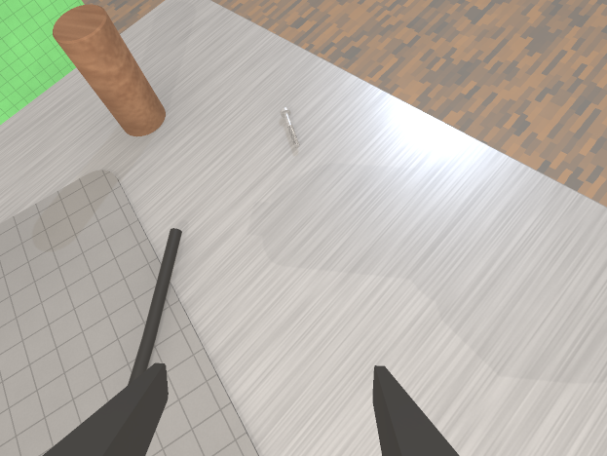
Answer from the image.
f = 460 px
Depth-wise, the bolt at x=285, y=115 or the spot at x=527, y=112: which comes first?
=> bolt at x=285, y=115
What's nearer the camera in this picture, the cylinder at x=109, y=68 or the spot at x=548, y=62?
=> cylinder at x=109, y=68
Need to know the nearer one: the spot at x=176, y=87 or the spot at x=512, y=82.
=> spot at x=176, y=87
